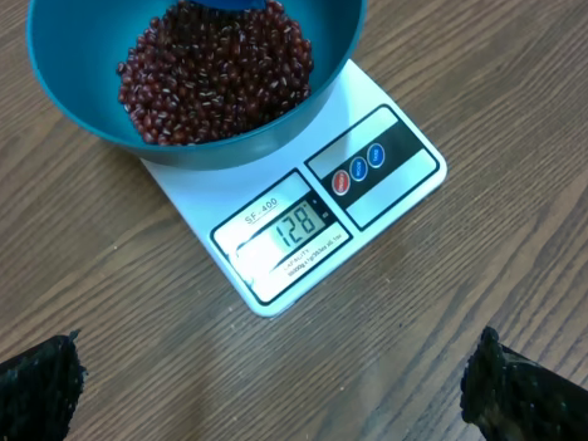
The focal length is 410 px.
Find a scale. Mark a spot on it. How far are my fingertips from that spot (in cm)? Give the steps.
Where the fingertips would meet: pixel (276, 360), depth ≈ 9.5 cm
Scale: pixel (283, 214), depth ≈ 24.8 cm
Ahead = object depth - fingertip depth = 24.8 - 9.5 = 15.3 cm
Right of the fingertips ≈ 0.3 cm
Down from the fingertips ≈ -3.5 cm
Straight-line distance = √(ahead² + right² + down²) = √(15.3² + 0.3² + (-3.5)²) = 15.7 cm
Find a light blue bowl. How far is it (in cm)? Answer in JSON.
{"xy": [87, 21], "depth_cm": 23.4}
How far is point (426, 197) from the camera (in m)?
0.263
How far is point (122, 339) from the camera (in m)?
0.250
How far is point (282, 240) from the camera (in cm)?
24.5
